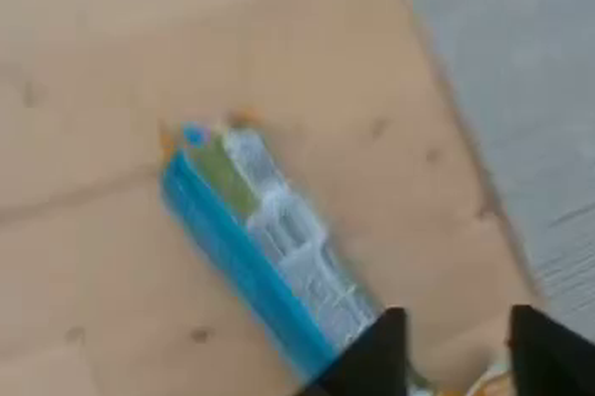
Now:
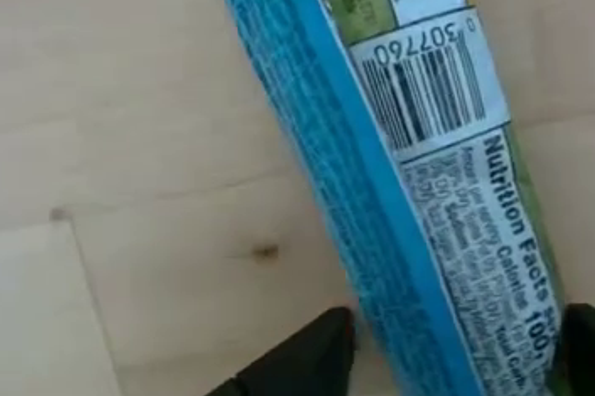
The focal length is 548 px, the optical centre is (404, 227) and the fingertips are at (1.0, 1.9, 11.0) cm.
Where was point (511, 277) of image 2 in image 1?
[349, 310]
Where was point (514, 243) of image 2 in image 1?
[347, 294]
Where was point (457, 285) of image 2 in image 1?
[323, 320]
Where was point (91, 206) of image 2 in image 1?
[92, 325]
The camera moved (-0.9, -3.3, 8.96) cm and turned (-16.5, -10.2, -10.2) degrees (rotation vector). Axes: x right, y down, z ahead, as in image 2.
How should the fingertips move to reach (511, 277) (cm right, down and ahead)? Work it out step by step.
In image 1: (349, 310)
Lens distortion: small
With the camera's turn undone = (349, 310) rotated by (16.5, 10.2, 10.2) degrees = (447, 149)
Parallax in y = 149 - 277 = -128 px
Pixels from centre = 149 - 227 = -78 px
Depth = (focal length × move down - pixels from centre × move ahead) / parallax = (548 × (-3.3) - (-78) × 8.96) / (-128) = (-1808.4 - (-698.88)) / (-128) = -1109.52 / (-128) = 8.7 cm
Right of the camera = (x - centre x) × depth / focal length = (511 - 404) × 8.7 / 548 = 1.7 cm
Down from the camera = (y - centre y) × depth / focal length = (277 - 227) × 8.7 / 548 = 0.8 cm
From the fingertips = (right, down, depth) - fingertips = (1.7, 0.8, 8.7) - (1.0, 1.9, 11.0) = (0.7, -1.1, -2.3) cm
Between the fingers? no
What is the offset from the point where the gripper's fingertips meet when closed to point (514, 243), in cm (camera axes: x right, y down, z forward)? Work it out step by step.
In image 1: (347, 294)
Lens distortion: small
With the camera's turn undone = (347, 294) rotated by (16.5, 10.2, 10.2) degrees = (448, 133)
Parallax in y = 133 - 243 = -110 px
Pixels from centre = 133 - 227 = -94 px
Depth = (focal length × move down - pixels from centre × move ahead) / parallax = (548 × (-3.3) - (-94) × 8.96) / (-110) = (-1808.4 - (-842.24)) / (-110) = -966.16 / (-110) = 8.8 cm
Right of the camera = (x - centre x) × depth / focal length = (514 - 404) × 8.8 / 548 = 1.8 cm
Down from the camera = (y - centre y) × depth / focal length = (243 - 227) × 8.8 / 548 = 0.3 cm
From the fingertips = (right, down, depth) - fingertips = (1.8, 0.3, 8.8) - (1.0, 1.9, 11.0) = (0.8, -1.6, -2.2) cm
Between the fingers? no
